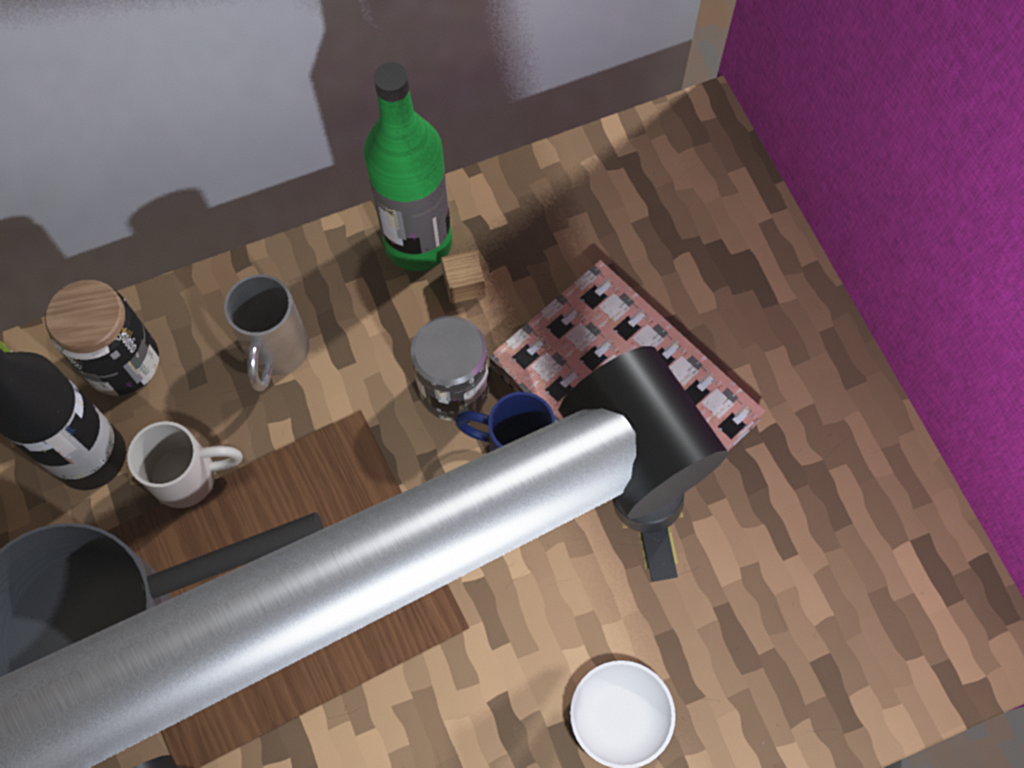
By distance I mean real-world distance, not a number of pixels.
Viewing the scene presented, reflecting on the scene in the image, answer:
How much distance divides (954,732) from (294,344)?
0.750m

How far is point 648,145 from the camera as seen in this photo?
1.349m

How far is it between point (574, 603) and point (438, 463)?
0.200 m

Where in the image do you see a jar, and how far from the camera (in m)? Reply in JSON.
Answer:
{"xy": [101, 337], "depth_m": 1.128}

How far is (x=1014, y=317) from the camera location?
0.991 m

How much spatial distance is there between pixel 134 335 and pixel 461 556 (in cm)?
64.1

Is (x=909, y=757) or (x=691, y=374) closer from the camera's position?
(x=691, y=374)

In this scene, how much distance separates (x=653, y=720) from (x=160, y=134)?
2.583 ft

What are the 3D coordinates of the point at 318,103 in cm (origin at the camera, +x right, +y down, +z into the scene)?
(-21.6, -31.3, 130.4)

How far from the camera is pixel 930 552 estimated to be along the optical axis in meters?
1.173

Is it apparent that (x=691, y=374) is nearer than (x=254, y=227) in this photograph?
Yes

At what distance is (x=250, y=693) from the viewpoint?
112.4 cm

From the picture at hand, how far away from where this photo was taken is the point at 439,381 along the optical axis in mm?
1127

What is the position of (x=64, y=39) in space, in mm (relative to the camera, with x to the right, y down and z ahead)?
(-412, -317, 1075)

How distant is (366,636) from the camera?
3.751ft

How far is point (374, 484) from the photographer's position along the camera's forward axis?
1200 millimetres

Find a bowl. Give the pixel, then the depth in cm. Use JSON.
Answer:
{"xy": [622, 714], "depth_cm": 111.3}

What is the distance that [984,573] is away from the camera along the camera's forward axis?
116.5 cm

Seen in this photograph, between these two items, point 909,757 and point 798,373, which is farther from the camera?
point 909,757
